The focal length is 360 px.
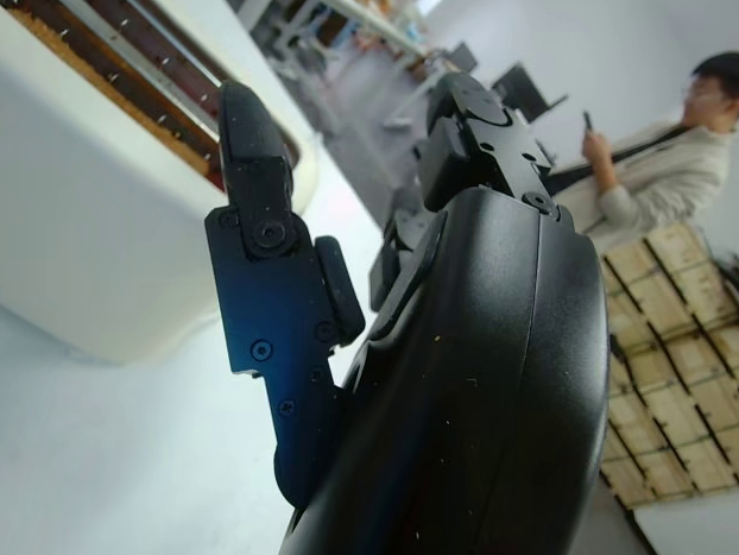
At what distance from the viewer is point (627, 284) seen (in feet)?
9.18

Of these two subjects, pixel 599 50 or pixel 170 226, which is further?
pixel 599 50

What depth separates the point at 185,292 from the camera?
0.17m

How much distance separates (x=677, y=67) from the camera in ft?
8.96

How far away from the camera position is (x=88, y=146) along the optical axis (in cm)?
12.1

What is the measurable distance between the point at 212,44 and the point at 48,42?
82mm

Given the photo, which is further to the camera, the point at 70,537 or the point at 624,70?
the point at 624,70

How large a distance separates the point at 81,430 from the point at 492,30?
387.7cm

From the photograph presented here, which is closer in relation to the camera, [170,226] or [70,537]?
[170,226]

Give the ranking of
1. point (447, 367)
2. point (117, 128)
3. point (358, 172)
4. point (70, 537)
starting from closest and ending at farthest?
1. point (447, 367)
2. point (117, 128)
3. point (70, 537)
4. point (358, 172)

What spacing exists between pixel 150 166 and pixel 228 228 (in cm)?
7.6

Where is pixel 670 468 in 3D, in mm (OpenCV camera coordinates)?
(2337, 1485, 2821)

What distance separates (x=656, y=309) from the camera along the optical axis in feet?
9.01

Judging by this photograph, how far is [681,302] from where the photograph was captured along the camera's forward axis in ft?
8.78

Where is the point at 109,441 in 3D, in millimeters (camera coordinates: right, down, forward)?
(-150, 95, 201)

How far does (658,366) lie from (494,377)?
11.617 feet

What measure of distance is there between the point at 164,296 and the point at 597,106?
12.121ft

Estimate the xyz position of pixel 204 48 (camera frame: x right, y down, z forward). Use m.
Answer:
(-0.089, -0.125, 0.189)

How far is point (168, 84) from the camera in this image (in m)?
0.17

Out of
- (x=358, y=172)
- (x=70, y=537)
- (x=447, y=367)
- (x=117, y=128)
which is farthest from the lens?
(x=358, y=172)

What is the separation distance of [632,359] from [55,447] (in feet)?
11.49

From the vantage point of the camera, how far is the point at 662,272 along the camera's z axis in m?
2.70

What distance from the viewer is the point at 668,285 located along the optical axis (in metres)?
2.70
